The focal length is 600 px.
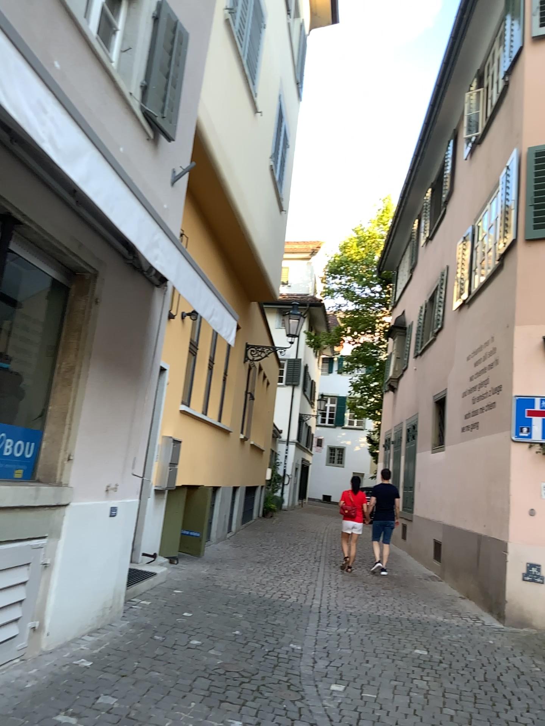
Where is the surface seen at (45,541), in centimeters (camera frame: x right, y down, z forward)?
(-146, 121, 390)

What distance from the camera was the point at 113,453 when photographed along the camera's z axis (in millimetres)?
4863

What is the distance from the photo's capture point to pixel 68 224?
407 cm

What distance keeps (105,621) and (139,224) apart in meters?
3.42

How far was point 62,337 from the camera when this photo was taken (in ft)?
14.2

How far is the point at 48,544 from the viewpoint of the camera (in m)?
3.94

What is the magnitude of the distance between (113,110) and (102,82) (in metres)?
0.21

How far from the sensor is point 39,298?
4.67 m

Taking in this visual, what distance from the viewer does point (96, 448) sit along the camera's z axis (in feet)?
15.0

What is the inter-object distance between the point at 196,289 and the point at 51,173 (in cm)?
111

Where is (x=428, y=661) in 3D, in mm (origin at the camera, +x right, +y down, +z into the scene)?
(1292, 2515, 4965)

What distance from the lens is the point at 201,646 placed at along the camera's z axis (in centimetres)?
457

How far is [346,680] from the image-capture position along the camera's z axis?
4312 mm

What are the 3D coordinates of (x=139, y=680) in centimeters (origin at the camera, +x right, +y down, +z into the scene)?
(-83, 203, 377)

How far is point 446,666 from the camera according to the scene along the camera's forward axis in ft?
16.0
